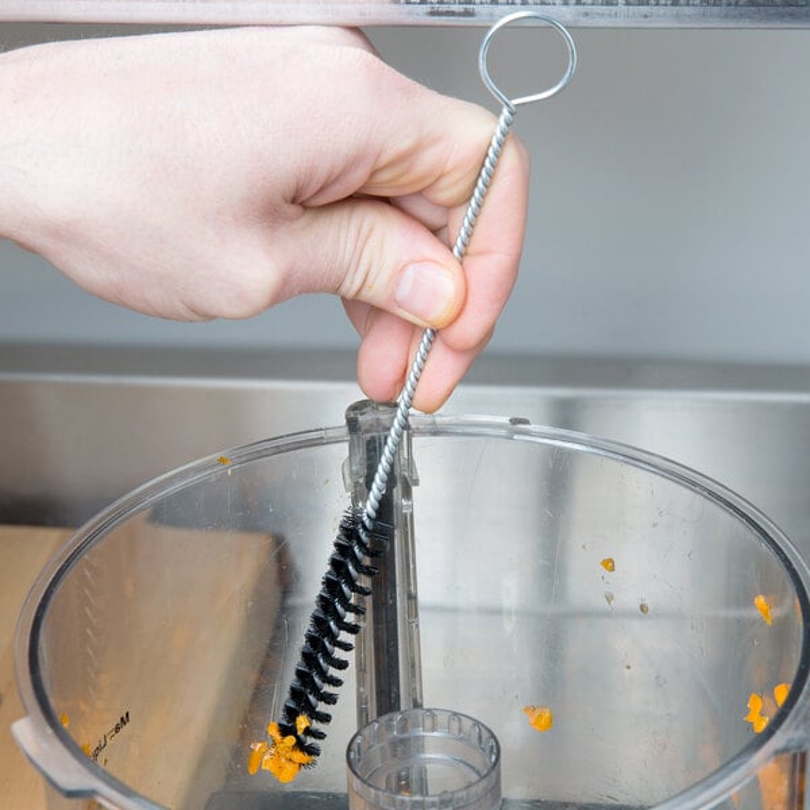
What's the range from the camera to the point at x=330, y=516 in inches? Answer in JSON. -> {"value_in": 19.9}
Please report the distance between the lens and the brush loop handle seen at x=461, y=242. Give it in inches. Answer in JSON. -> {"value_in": 17.2}
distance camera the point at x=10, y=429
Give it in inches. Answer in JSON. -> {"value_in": 24.7}
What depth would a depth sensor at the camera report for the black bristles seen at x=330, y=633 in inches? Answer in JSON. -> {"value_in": 18.4}
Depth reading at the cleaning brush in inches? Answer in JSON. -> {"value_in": 18.3}
